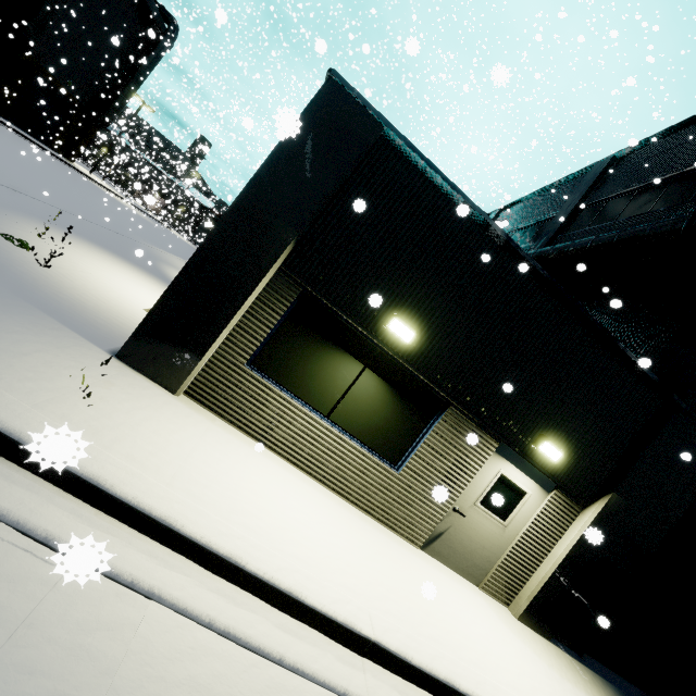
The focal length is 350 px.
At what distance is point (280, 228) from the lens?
4902mm

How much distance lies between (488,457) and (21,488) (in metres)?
6.06

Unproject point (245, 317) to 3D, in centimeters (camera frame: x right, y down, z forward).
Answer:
(-153, -46, 517)

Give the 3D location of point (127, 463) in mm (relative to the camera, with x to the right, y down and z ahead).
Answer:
(-1976, 1039, 3123)

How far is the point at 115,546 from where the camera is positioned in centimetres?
258

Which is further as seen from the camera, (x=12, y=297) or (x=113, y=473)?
(x=12, y=297)

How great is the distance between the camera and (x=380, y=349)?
222 inches

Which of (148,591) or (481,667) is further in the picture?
(481,667)

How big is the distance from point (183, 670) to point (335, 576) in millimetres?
1805

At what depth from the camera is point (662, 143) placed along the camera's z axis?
12281 mm

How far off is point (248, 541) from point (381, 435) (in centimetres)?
302

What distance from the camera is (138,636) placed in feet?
7.34

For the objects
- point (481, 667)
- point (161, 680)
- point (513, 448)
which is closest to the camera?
point (161, 680)

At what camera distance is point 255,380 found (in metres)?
5.30

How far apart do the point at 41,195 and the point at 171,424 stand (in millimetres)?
13665

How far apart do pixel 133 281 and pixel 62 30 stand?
32.2 metres

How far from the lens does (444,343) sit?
5703 millimetres

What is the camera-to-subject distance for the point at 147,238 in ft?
75.5

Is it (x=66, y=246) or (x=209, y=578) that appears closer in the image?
(x=209, y=578)

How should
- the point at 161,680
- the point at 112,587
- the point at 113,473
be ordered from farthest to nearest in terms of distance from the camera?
1. the point at 113,473
2. the point at 112,587
3. the point at 161,680

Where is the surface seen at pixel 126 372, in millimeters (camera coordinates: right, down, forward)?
(-2921, 323, 4594)

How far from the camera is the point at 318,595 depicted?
129 inches

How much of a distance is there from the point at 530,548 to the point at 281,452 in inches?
196
